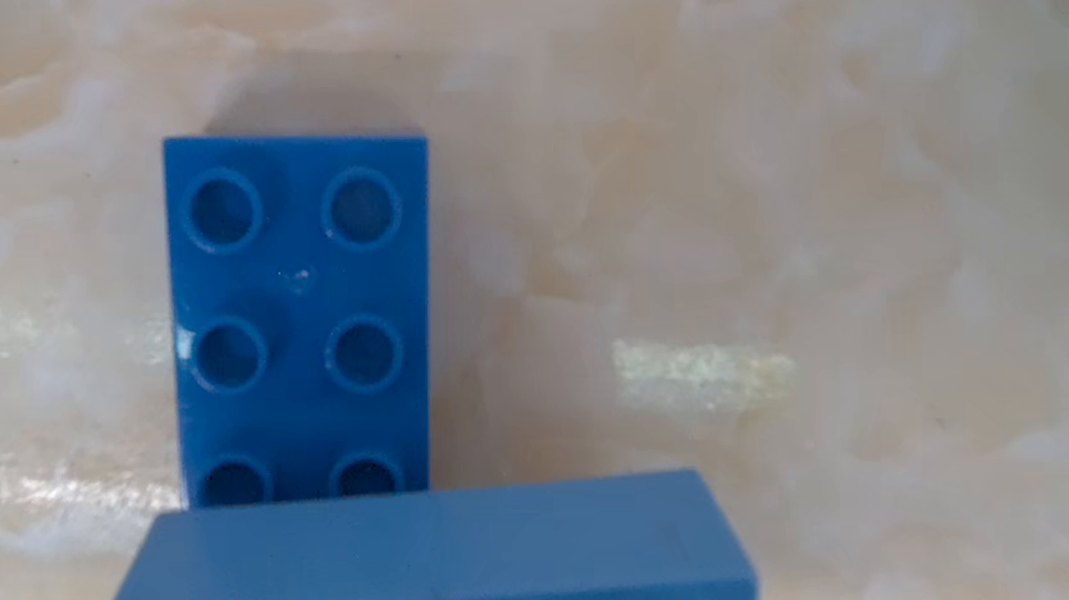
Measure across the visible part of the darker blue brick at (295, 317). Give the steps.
Physical span ≈ 3.0 cm
Opposite edges: (174, 324), (427, 310)
Span in the image = sqrt((427 - 174)^2 + (324 - 310)^2) = 253 px
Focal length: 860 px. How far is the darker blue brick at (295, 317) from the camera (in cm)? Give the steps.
Depth = focal length * physical span / span in the image = 860 * 3.0 / 253 = 10.2 cm
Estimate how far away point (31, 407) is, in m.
0.126
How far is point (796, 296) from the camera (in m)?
0.127
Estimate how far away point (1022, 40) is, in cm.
12.2
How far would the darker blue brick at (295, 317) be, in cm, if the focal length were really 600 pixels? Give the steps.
Depth = focal length * physical span / span in the image = 600 * 3.0 / 253 = 7.1 cm
